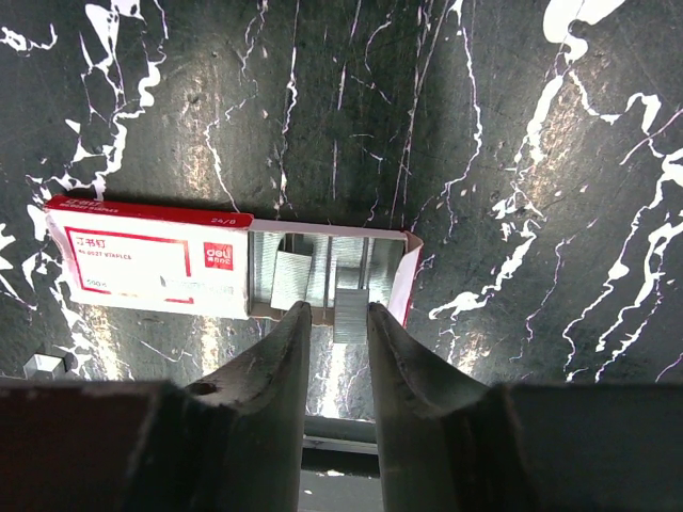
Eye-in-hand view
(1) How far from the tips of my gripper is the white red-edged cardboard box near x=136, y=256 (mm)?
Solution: 74 millimetres.
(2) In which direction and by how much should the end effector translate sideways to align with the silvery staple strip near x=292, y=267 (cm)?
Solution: 1.7 centimetres to the left.
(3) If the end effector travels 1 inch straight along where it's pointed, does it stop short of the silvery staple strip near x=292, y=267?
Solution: No.
